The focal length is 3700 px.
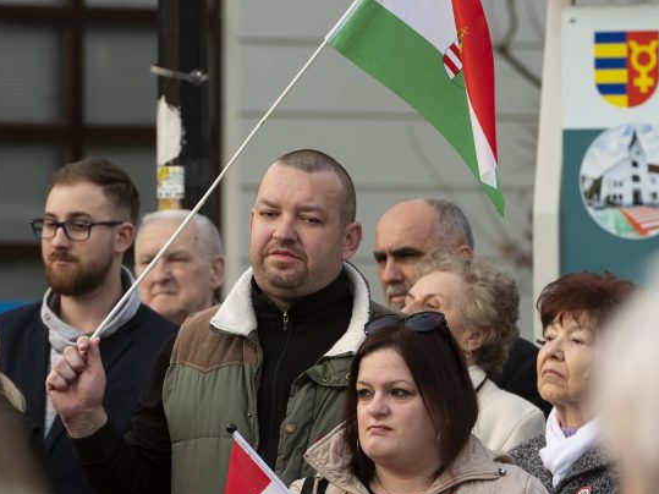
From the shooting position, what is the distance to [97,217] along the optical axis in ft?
46.1

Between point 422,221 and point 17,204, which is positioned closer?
point 422,221

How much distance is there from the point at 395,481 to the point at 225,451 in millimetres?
1031

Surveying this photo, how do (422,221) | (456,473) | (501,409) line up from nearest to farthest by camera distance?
1. (456,473)
2. (501,409)
3. (422,221)

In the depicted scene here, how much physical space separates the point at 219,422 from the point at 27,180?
554 inches

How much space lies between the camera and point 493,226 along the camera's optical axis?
24.5m

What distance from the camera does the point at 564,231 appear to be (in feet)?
51.5

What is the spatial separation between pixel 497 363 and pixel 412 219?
250 cm

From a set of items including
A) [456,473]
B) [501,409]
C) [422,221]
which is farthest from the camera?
[422,221]

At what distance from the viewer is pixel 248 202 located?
23846mm

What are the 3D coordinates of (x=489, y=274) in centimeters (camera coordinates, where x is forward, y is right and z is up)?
(1316, 57, -10)

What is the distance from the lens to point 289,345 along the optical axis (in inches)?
433

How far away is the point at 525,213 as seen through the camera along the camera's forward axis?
2437cm

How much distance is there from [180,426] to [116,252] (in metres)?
3.47

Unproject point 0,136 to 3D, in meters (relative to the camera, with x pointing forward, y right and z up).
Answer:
(24.62, -2.19, 0.74)

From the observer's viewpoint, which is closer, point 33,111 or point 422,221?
point 422,221

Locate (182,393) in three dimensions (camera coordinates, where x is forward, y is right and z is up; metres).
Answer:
(10.85, -0.43, -0.43)

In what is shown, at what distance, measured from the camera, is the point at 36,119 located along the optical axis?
24836mm

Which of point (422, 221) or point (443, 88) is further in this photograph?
point (422, 221)

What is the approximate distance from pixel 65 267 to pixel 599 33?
2983 millimetres

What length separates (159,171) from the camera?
50.0ft

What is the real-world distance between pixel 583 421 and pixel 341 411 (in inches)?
34.2

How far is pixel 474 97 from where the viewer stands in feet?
41.2
